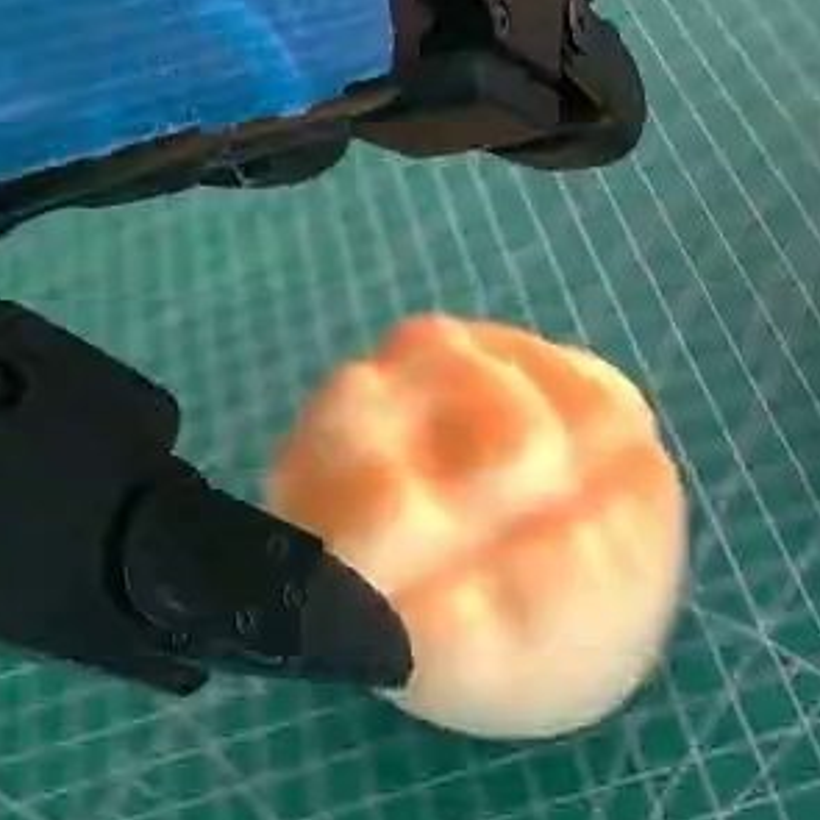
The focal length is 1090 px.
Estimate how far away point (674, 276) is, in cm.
25.1
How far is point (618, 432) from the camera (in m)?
0.182
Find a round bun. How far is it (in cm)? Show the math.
Pixel: (482, 465)
Endpoints: (387, 343), (620, 705)
Size in pixels = sqrt((620 - 387)^2 + (705 - 343)^2) = 431 px
Real size: about 7.3 cm
Distance from the camera = focal length * real size / size in pixels = 1090 * 7.3 / 431 = 18.5 cm
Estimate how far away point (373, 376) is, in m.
0.190
